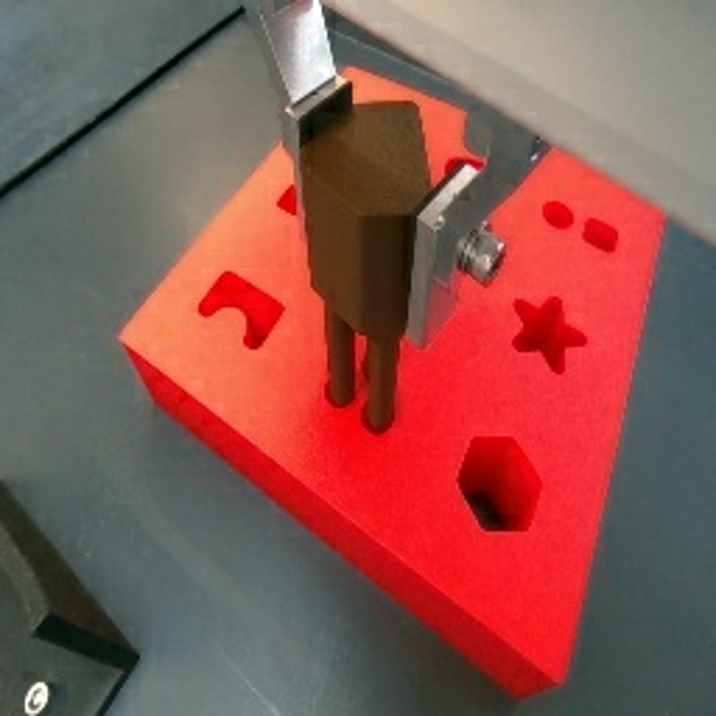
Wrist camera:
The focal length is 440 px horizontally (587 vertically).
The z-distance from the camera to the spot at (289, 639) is 204 mm.
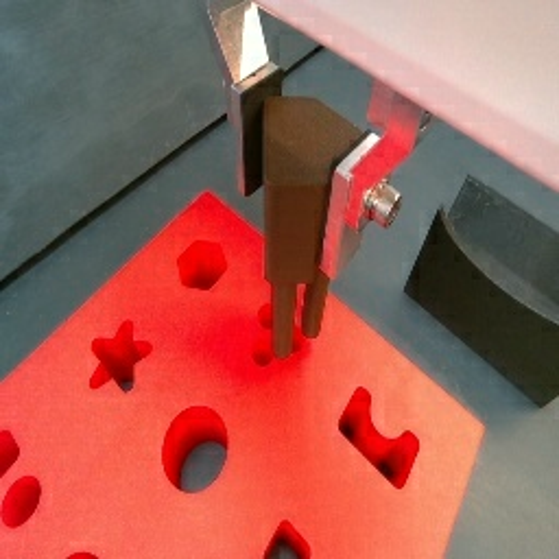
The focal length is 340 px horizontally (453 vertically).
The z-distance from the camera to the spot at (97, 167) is 319 mm.
